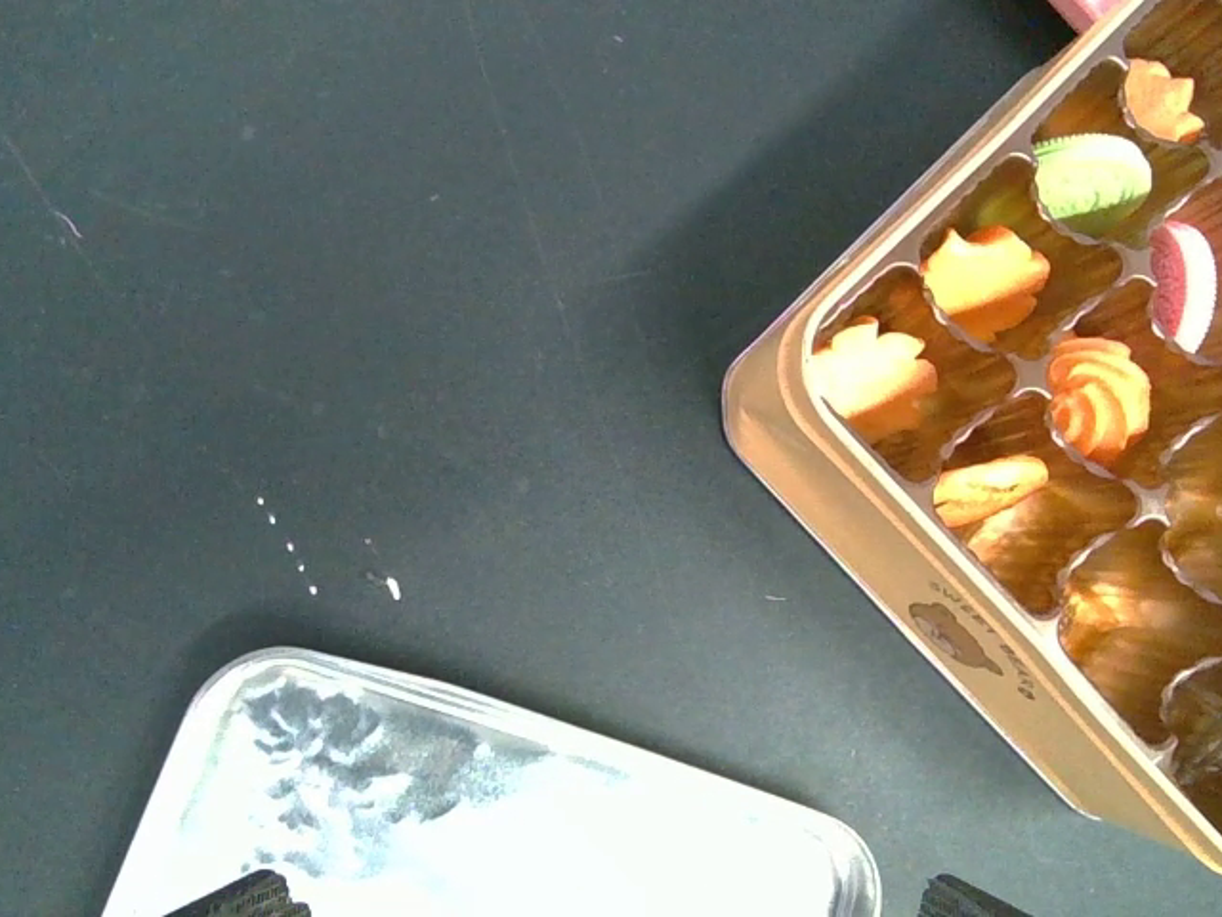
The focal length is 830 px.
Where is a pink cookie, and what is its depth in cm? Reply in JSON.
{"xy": [1180, 253], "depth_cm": 21.6}
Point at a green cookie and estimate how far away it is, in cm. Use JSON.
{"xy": [1091, 180], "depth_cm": 22.1}
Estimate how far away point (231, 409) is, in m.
0.215
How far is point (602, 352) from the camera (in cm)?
23.5
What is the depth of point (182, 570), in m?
0.209
